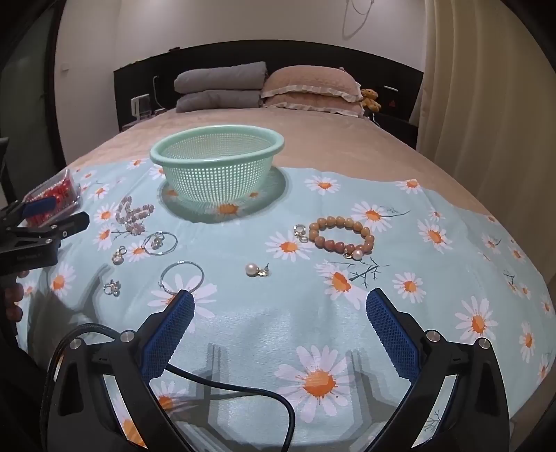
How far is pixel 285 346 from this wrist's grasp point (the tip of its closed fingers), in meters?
0.054

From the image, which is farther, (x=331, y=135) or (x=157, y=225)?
(x=331, y=135)

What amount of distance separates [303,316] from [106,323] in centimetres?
18.3

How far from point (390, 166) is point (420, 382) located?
20.59 inches

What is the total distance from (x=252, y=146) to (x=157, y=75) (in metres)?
1.933

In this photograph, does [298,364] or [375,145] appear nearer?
[298,364]

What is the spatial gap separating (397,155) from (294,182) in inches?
16.85

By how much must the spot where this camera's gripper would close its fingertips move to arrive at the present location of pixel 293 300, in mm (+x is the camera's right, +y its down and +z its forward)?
(13, 23, 50)

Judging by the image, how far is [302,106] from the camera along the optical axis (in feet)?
4.051

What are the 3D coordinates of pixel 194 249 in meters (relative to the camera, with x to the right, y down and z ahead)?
(-0.092, 0.019, 0.225)

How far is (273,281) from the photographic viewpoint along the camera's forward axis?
197 millimetres

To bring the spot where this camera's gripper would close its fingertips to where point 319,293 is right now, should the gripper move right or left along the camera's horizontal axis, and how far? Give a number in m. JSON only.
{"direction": "right", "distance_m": 0.037}

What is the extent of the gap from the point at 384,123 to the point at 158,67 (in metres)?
2.034

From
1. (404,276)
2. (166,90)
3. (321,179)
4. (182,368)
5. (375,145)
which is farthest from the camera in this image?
(166,90)

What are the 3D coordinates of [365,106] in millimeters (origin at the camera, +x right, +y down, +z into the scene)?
(612, -866, 1214)

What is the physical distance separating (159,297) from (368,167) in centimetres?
45.5

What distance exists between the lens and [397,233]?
9.99 inches

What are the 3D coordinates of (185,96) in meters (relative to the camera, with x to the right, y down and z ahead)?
(-0.641, -0.941, 1.178)

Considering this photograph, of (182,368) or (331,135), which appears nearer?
(182,368)

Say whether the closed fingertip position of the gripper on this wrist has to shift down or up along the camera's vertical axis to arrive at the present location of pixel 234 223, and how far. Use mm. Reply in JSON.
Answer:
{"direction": "up", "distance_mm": 47}

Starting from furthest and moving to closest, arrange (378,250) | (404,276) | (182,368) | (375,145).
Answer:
(375,145), (378,250), (404,276), (182,368)

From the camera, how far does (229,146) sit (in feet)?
1.285

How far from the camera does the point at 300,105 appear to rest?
1.237 meters

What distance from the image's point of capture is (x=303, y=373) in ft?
0.429

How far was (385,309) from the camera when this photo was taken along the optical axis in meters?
0.085

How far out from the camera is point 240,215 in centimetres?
27.7

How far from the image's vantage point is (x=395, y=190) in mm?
339
